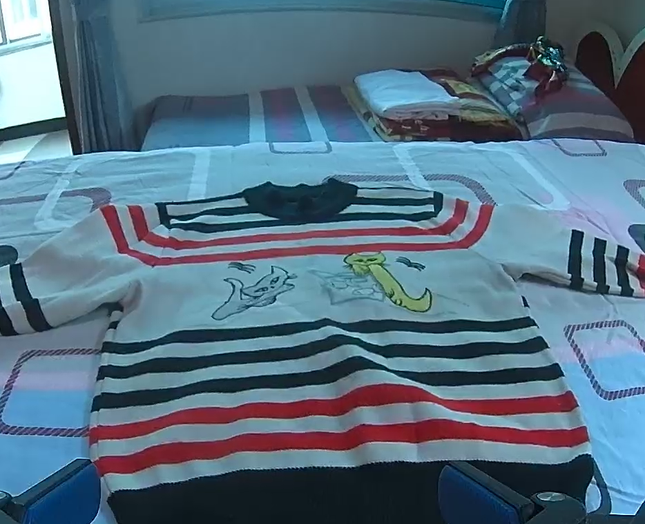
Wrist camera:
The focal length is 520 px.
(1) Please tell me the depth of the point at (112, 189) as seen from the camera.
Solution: About 77.2 cm
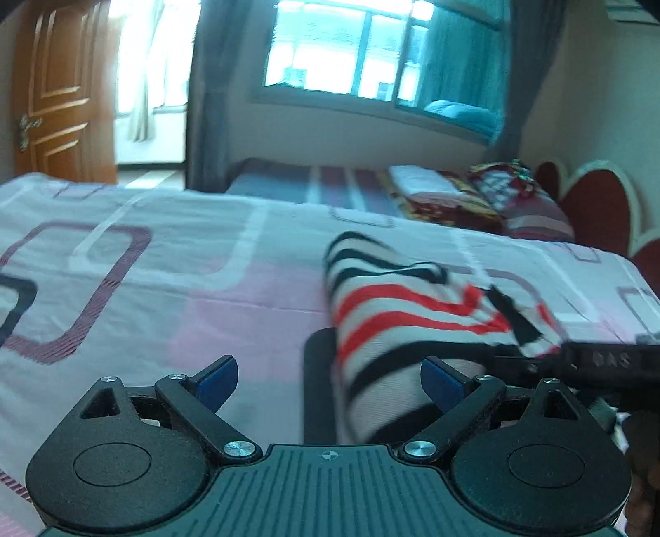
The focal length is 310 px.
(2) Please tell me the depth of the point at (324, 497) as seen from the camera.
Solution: About 4.7 cm
